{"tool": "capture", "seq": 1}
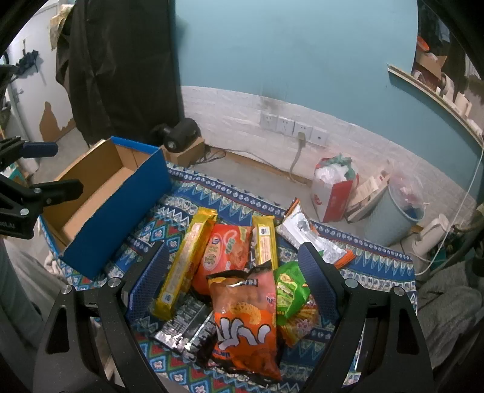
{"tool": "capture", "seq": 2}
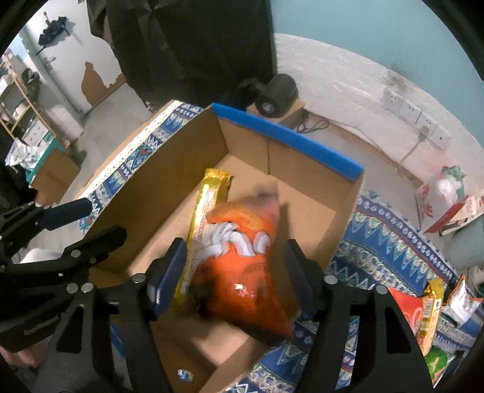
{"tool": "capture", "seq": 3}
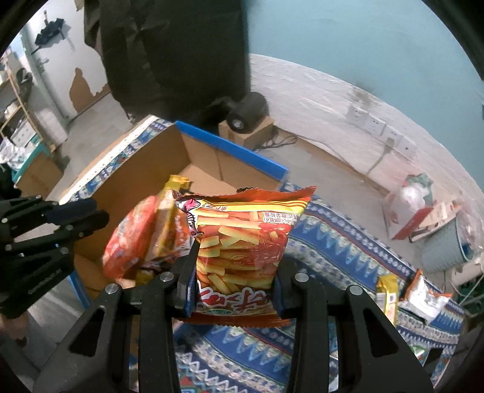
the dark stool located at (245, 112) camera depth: 76.4cm
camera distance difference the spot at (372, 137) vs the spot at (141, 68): 14.9cm
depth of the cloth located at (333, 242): 26.5cm
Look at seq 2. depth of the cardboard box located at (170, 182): 26.3cm
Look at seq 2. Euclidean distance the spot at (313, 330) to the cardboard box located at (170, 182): 28.3cm
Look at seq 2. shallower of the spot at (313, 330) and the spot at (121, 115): the spot at (313, 330)
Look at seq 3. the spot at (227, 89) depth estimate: 75.1cm
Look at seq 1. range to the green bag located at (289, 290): 22.2cm
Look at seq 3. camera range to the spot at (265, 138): 91.3cm
